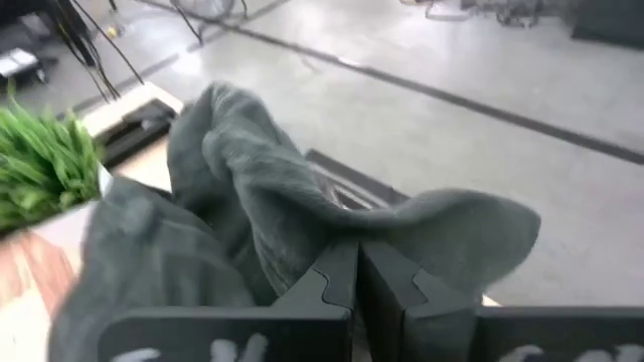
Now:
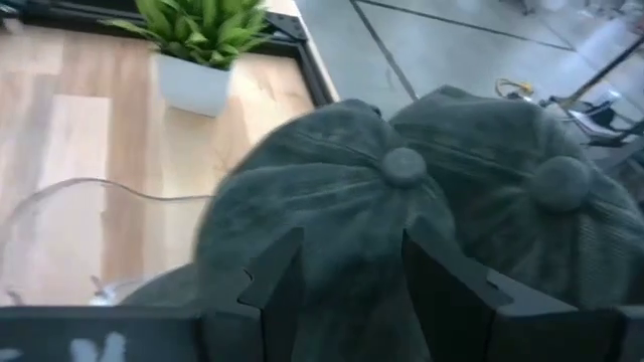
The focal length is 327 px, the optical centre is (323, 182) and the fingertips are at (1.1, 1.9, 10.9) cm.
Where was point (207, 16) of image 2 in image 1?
[34, 174]
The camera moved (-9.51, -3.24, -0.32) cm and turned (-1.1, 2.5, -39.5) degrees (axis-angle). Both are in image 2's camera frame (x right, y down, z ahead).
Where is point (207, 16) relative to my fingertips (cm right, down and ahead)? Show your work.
Match in image 1: (34, 174)
Lens distortion: small
Corrected for the turn = (34, 174) rotated by (1.1, -2.5, 39.5) degrees = (84, -27)
Parallax in x = 84 - 207 = -123 px
Pixels from centre = 84 - 323 = -239 px
Depth = (focal length * move right - pixels from centre * move ahead) / parallax = (327 * (-9.51) - (-239) * (-0.32)) / (-123) = (-3109.77 - 76.48) / (-123) = -3186.25 / (-123) = 25.9 cm
Right of the camera: about -9.2 cm
Down from the camera: about -13.3 cm
Offset = (right, down, depth) - fingertips = (-9.2, -13.3, 25.9) - (1.1, 1.9, 10.9) = (-10.3, -15.2, 15.0) cm
Between the fingers? no
